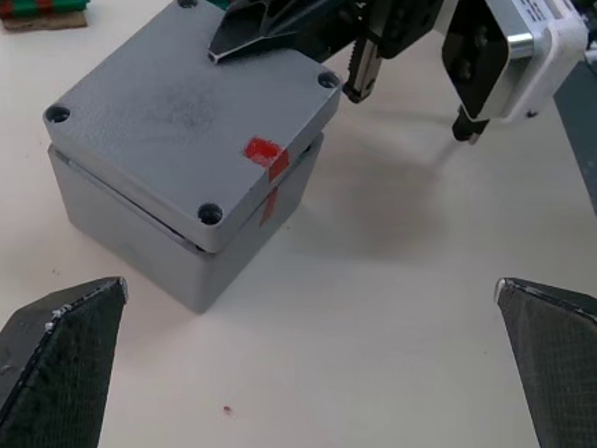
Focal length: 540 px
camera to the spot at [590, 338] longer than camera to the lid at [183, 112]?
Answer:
Nope
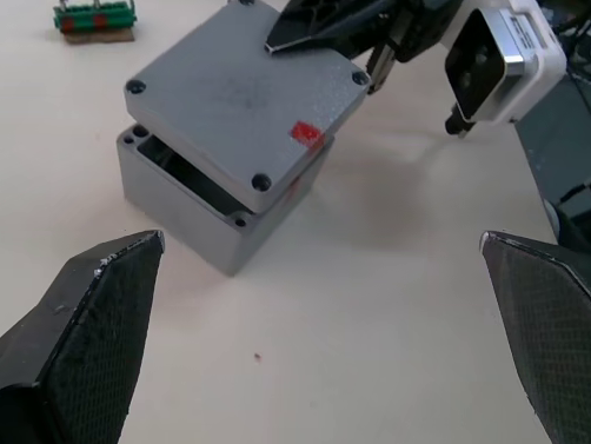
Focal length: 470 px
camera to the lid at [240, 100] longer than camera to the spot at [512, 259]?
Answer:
Yep
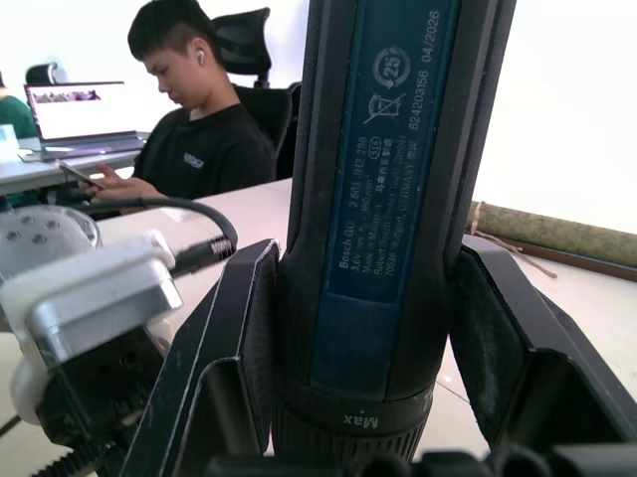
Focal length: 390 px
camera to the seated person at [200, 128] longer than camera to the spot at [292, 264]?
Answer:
Yep
